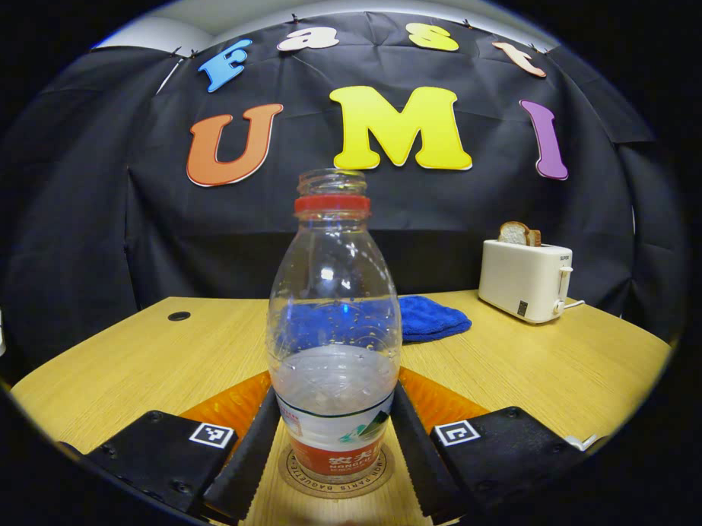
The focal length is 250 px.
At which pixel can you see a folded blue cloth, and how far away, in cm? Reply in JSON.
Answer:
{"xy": [435, 318], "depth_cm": 35.9}

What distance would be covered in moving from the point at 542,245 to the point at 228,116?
857mm

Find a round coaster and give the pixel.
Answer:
[297,479]

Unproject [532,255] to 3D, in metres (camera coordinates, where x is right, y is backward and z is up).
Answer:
(0.306, -0.325, 0.018)

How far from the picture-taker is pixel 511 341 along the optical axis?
292mm

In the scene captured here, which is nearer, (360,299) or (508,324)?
(360,299)

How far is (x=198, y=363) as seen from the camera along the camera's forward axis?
0.254 m

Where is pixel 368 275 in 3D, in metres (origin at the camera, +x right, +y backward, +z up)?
(0.006, -0.088, -0.005)

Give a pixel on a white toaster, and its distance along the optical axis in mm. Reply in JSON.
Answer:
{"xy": [526, 280], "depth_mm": 341}

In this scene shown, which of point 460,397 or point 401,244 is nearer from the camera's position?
point 460,397

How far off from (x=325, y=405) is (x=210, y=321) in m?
0.411

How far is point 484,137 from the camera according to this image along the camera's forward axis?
18.80 inches

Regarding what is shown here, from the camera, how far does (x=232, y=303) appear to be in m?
0.508

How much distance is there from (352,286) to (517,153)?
26.98 inches

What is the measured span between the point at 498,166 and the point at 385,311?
0.614 meters

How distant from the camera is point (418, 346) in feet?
1.029

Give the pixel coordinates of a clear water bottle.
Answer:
(334,312)

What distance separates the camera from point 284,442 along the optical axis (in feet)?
0.478

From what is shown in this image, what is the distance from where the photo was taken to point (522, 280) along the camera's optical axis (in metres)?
0.352

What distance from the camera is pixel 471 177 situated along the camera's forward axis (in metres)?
0.494

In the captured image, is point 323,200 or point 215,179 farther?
point 215,179
